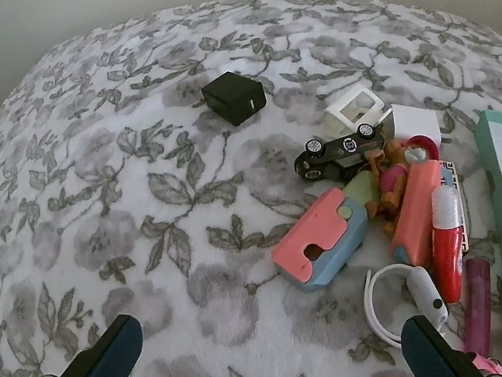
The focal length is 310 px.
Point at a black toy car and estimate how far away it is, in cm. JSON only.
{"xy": [339, 158], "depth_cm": 21.4}
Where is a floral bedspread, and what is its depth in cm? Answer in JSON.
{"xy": [104, 196], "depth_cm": 26.5}
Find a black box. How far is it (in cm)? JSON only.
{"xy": [231, 95], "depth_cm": 25.8}
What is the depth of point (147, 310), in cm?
21.1
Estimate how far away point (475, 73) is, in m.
0.27
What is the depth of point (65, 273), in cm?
23.5
